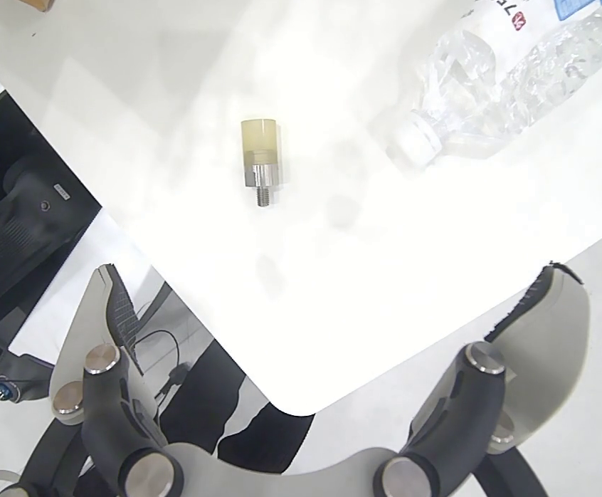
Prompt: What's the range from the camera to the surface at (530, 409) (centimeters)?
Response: 8.2 centimeters

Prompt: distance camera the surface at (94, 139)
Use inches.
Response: 11.0 inches

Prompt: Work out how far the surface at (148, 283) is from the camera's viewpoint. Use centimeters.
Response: 63.0 centimeters

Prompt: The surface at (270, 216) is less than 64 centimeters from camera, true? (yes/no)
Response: yes

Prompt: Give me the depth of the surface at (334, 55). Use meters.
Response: 0.239 meters

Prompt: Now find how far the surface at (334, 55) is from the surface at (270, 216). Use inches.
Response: 5.1 inches

